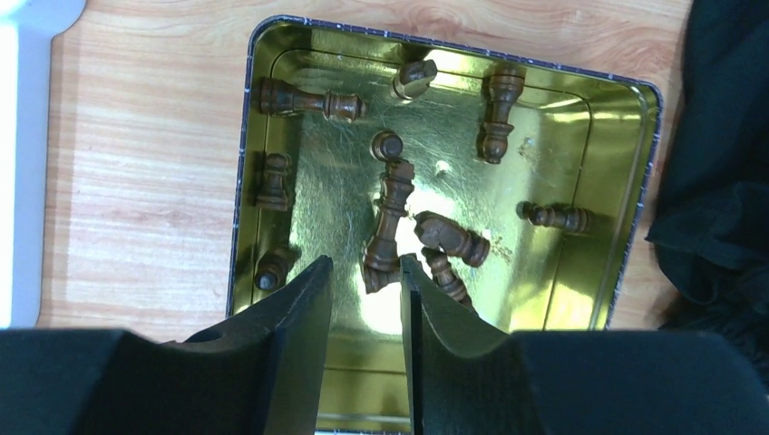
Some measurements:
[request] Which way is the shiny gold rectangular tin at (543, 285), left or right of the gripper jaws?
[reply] right
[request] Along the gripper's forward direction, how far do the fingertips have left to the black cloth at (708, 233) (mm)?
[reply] about 36 millimetres
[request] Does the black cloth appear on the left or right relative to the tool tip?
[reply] right
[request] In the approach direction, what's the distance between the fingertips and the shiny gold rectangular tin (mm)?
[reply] about 35 millimetres
